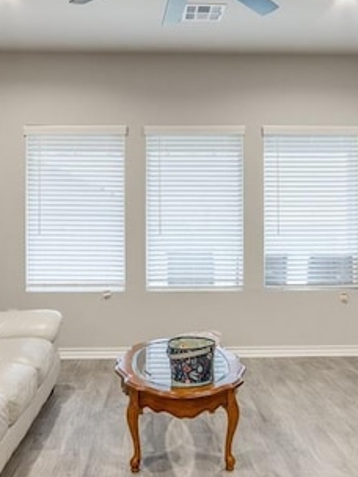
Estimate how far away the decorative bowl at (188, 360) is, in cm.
243.2
